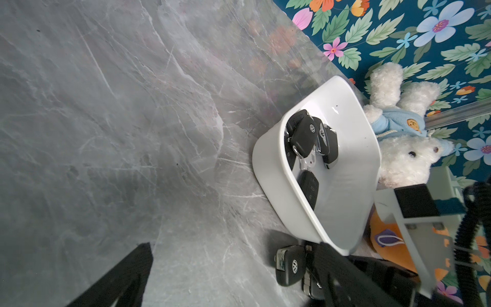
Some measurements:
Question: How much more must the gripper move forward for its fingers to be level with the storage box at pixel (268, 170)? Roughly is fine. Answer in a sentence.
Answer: Ignoring sideways offset, the storage box at pixel (268, 170) is ahead of the fingertips along the gripper's pointing direction by 10 centimetres.

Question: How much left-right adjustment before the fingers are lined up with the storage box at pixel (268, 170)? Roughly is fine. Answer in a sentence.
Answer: To line the gripper up with the storage box at pixel (268, 170), it needs to move 3 centimetres right.

